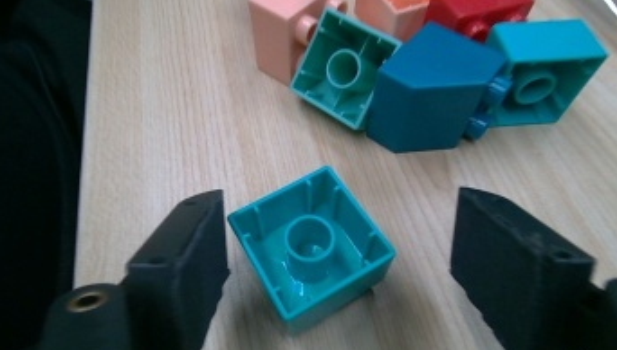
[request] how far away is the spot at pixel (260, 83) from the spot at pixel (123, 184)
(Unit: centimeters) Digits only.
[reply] 6.6
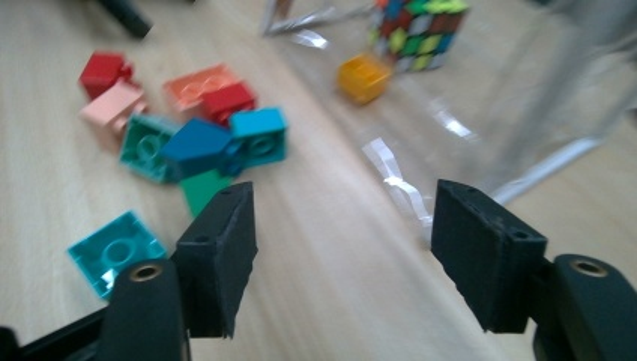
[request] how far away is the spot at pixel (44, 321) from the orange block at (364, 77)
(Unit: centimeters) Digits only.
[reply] 24.7
